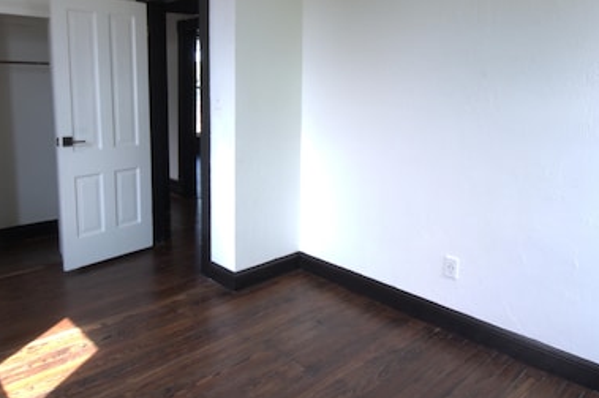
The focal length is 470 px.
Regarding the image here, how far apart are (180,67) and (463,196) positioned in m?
4.15

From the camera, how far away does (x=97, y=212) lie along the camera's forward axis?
3607 millimetres

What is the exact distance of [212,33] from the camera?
3.14m

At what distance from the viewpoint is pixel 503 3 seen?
2.48 m

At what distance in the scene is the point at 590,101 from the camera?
2.31 m

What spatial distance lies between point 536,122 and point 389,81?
0.88 metres

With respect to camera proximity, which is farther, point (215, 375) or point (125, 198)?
point (125, 198)

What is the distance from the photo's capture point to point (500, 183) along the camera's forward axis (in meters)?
2.65

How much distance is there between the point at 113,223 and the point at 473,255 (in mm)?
2665

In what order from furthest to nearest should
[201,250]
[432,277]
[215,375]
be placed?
[201,250]
[432,277]
[215,375]

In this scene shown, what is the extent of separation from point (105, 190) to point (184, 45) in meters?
2.75

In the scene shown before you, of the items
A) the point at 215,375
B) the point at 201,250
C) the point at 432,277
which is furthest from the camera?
the point at 201,250

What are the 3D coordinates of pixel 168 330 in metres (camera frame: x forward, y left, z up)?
(2.77, 0.78, -0.77)

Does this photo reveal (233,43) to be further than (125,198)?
No

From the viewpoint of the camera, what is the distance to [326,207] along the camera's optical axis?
11.7ft

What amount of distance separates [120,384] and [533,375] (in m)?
2.05

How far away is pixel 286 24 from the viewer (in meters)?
3.31

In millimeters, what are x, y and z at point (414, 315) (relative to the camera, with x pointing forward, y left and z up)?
(3103, -699, -710)

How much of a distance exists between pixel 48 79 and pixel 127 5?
1.15m

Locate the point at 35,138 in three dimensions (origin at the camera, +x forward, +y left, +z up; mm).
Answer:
(4027, 2418, 555)

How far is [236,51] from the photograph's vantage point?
302cm

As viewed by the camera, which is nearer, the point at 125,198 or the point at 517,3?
the point at 517,3

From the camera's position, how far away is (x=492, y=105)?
2603mm
